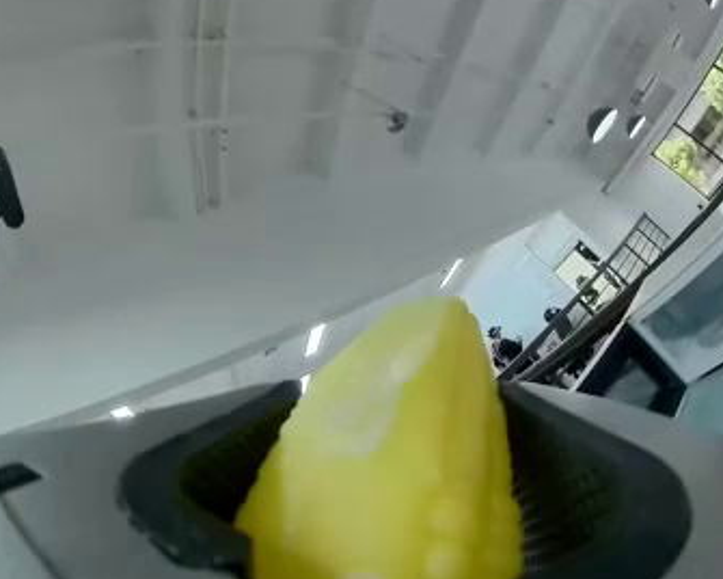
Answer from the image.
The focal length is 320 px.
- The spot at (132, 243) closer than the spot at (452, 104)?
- Yes.
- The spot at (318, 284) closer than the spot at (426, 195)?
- Yes.
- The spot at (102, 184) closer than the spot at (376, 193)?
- Yes.
